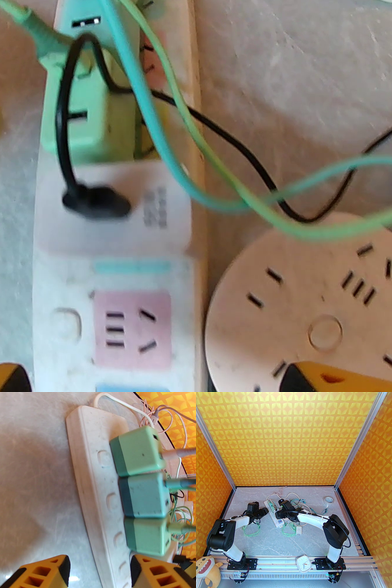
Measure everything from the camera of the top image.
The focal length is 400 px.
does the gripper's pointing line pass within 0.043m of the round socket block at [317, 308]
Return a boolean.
false
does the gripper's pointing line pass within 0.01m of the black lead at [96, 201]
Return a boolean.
false
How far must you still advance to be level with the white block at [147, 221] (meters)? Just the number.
0.078
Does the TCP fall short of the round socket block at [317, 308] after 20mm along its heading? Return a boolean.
true
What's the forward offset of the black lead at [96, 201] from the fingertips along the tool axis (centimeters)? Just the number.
7.4
